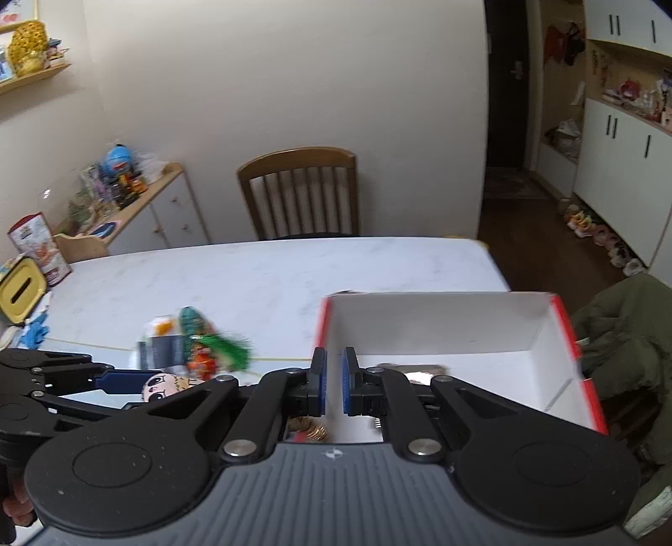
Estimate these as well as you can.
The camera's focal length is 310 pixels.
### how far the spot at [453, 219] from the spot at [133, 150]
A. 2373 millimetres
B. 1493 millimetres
B

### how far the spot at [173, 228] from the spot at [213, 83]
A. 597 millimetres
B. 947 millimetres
A

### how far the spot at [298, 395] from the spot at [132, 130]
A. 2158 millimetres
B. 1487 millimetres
B

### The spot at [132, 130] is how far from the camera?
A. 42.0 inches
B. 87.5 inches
A

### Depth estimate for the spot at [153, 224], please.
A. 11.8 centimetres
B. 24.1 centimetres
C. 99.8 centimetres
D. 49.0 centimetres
C

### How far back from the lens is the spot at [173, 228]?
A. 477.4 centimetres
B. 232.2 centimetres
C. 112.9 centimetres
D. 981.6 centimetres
C

